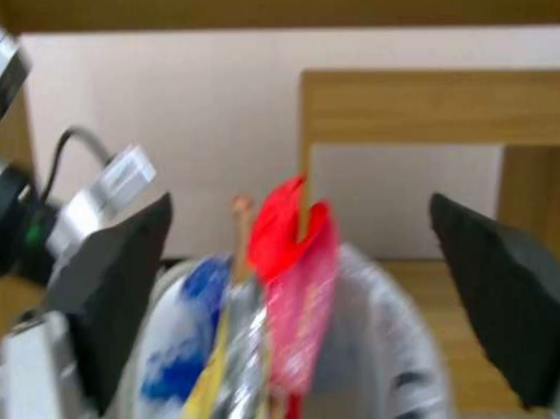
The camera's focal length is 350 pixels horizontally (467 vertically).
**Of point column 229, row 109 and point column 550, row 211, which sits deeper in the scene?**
point column 229, row 109

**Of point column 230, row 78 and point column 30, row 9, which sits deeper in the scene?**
point column 230, row 78

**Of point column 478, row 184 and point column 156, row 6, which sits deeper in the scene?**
point column 478, row 184

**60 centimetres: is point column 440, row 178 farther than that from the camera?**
Yes.

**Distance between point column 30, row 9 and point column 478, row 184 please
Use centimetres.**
123.2

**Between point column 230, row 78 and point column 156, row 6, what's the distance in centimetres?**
32.2

